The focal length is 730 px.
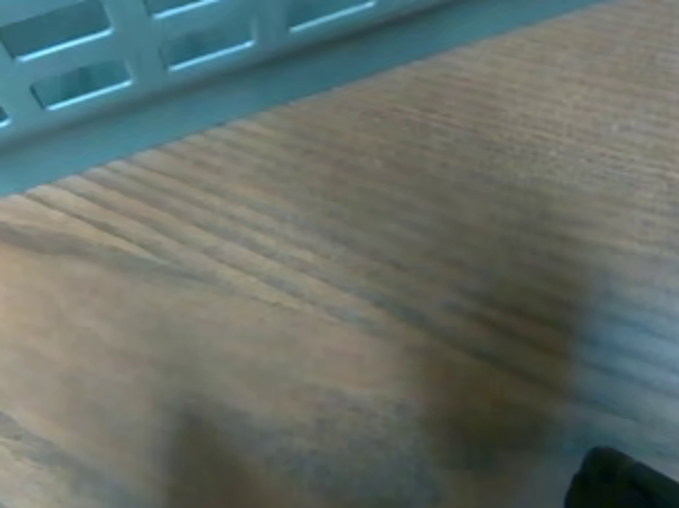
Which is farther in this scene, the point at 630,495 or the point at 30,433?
the point at 30,433

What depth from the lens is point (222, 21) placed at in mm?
181

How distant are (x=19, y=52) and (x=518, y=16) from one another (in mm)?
162

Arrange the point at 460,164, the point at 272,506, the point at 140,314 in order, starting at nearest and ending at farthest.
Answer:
the point at 272,506 → the point at 140,314 → the point at 460,164

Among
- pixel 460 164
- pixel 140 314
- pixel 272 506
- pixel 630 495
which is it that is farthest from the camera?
pixel 460 164

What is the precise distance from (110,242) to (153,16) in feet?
0.261

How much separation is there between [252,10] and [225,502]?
12.7 cm

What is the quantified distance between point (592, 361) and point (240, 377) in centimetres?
9.3

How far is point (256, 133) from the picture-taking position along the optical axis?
0.793ft

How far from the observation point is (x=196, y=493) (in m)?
0.188

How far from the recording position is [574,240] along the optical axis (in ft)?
0.732

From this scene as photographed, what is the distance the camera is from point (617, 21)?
0.262m

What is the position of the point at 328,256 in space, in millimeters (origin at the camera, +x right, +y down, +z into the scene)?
(-4, 1, 220)

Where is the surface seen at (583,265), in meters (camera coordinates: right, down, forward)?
(0.067, 0.003, 0.220)

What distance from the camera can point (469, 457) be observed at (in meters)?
0.194

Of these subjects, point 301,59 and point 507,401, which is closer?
point 507,401

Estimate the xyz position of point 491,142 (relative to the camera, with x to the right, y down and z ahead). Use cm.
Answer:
(4.6, -3.5, 23.9)

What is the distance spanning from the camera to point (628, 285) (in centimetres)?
21.7

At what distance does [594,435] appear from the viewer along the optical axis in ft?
0.649

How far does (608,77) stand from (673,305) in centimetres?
8.0

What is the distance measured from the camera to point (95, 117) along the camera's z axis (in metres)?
0.207

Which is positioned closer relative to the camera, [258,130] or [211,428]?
[211,428]

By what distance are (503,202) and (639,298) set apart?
0.147ft
